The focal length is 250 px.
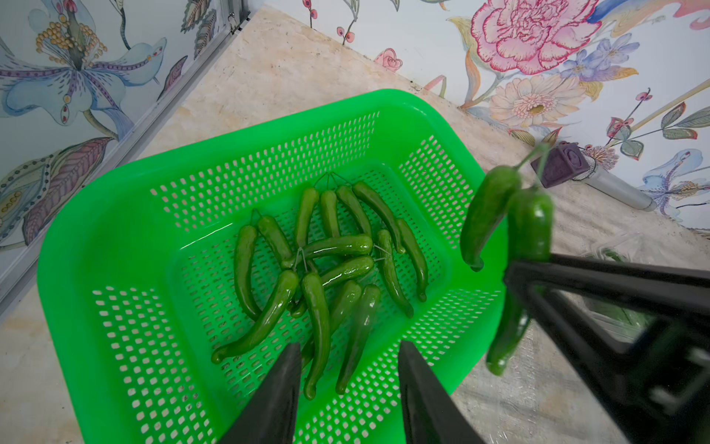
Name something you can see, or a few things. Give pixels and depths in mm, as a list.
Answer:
- loose peppers (340, 246): 275 mm

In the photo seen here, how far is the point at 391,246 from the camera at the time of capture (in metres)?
0.304

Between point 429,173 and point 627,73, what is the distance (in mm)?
344

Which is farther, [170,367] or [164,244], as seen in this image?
[164,244]

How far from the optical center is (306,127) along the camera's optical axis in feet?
0.820

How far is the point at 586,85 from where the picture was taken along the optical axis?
1.303ft

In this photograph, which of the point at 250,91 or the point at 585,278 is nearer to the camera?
the point at 585,278

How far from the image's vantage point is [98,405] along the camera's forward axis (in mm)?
139

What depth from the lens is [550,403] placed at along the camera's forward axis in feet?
1.054

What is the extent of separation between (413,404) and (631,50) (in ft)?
1.757

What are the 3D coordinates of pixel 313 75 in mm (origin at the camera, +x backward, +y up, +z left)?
(-405, 215, 63)

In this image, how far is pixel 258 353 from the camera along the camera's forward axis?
9.63 inches

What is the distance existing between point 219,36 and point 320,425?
0.545m

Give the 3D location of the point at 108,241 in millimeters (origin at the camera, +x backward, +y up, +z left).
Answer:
(-183, -17, 180)

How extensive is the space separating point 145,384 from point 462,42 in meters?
0.536

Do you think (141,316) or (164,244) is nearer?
(141,316)

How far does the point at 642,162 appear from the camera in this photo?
477mm

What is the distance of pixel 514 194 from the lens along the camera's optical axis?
0.124m
